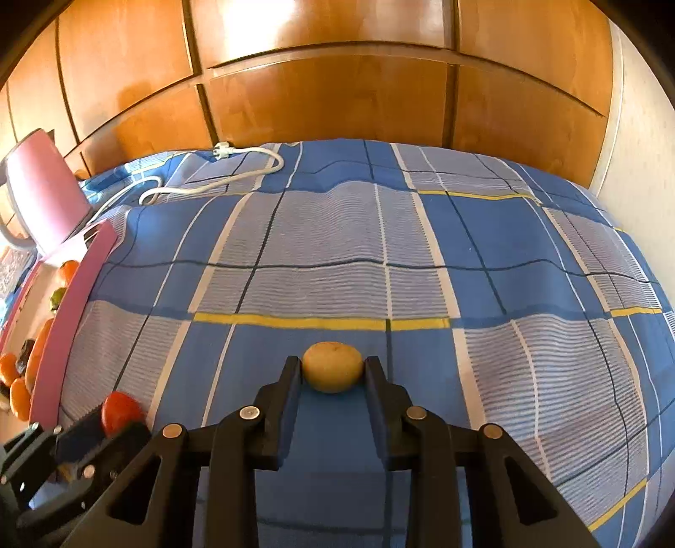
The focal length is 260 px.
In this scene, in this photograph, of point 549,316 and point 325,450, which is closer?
point 325,450

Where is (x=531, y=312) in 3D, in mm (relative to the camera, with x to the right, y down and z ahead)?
(129, 12, 130)

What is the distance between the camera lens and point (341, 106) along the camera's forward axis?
31.1 cm

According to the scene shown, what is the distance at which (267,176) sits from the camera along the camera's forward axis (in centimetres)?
27.4

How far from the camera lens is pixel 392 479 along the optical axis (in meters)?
0.086

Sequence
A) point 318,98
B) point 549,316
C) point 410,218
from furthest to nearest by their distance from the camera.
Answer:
point 318,98
point 410,218
point 549,316

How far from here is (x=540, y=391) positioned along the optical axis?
97 mm

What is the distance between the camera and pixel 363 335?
13.7cm

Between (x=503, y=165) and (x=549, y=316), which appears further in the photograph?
(x=503, y=165)

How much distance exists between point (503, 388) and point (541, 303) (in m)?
0.075

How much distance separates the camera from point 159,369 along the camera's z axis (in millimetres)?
130

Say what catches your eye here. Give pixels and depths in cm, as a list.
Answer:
- potato [332, 366]: 10.8 cm

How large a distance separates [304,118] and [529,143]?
38.4 centimetres

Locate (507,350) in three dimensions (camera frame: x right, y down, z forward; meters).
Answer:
(0.098, 0.031, 0.118)

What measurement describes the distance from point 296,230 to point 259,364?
113 millimetres

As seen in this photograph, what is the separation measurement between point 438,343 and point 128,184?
0.577 meters

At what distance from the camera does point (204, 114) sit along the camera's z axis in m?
0.314

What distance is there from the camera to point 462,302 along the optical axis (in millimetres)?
147
